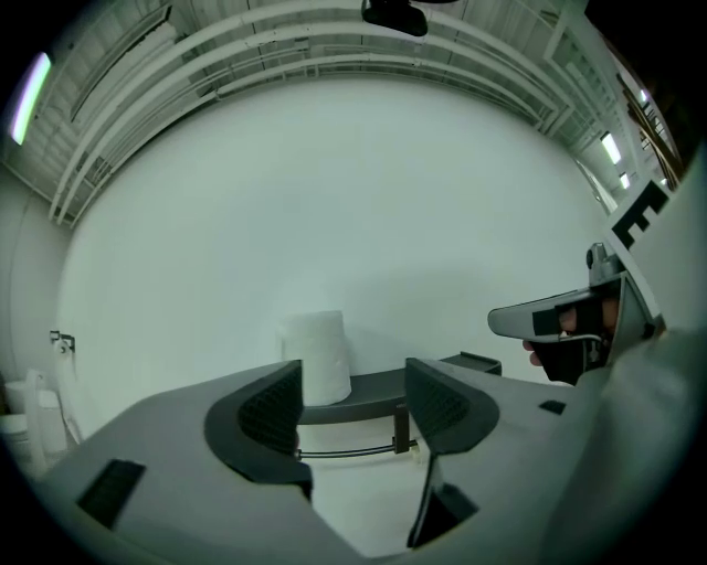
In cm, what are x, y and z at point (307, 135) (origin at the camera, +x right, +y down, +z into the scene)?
(-14.4, -45.4, 40.9)

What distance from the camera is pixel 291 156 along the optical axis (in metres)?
0.38

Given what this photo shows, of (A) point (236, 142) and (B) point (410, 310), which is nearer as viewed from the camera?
(B) point (410, 310)

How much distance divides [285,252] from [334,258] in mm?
94

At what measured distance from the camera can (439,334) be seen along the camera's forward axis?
259 millimetres

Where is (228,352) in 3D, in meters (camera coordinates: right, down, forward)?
(-0.227, 0.130, 0.246)

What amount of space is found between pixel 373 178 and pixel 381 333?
0.34 m

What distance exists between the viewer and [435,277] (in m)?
0.29

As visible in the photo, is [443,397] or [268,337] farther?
[268,337]

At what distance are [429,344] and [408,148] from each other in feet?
1.68

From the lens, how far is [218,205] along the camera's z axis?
0.33 m

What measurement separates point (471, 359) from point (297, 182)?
497mm

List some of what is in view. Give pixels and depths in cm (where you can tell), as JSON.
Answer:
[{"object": "roll", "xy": [317, 356], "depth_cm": 16.5}, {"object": "thin wire bar", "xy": [349, 452]}, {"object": "shelf", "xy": [376, 387], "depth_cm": 19.3}]

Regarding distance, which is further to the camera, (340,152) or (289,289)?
(340,152)

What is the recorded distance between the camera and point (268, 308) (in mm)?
268

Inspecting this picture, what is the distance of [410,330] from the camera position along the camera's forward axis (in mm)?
261

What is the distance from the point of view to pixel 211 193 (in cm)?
34.6

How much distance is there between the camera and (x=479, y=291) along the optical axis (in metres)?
0.28
